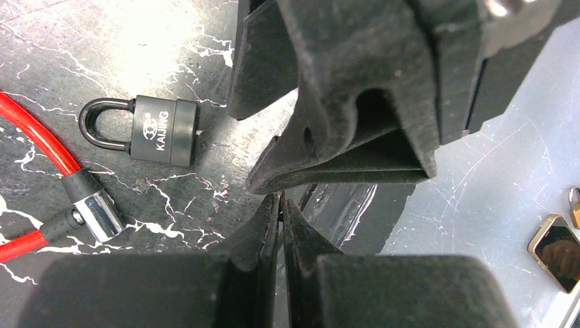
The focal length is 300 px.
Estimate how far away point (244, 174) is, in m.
0.289
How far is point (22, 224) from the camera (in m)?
0.239
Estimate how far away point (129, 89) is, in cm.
24.8
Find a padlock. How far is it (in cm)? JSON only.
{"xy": [162, 141], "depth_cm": 23.8}
